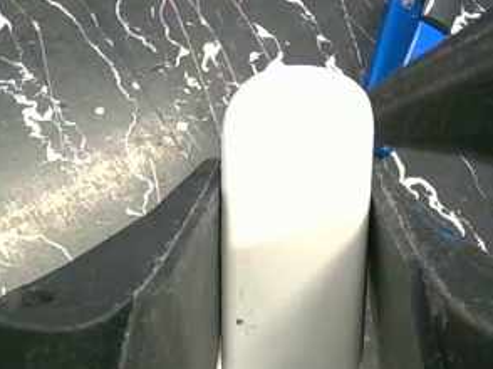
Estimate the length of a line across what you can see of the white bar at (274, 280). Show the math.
Physical size: about 2.6 cm
Edge pixels: (222, 280), (363, 280)
Size in pixels = 363 - 222 = 141 px
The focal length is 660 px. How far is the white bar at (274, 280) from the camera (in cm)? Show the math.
Distance from the camera = focal length * physical size / size in pixels = 660 * 2.6 / 141 = 12.2 cm
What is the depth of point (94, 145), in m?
0.369
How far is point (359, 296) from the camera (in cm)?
12.5
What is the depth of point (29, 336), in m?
0.046
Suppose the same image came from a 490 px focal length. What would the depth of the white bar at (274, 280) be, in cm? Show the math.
Distance from the camera = focal length * physical size / size in pixels = 490 * 2.6 / 141 = 9.0 cm
